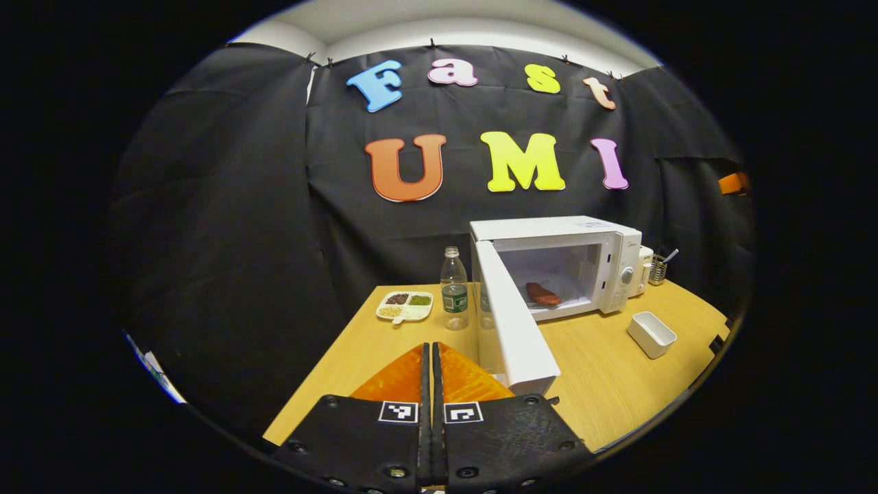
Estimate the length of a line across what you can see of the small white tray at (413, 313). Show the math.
Physical size ≈ 14.5 cm
Edge pixels: (377, 308), (431, 308)
Apparent size = 431 − 377 = 54 px
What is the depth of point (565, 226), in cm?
43.7
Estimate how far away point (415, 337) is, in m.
0.445
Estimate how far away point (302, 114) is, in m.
0.591
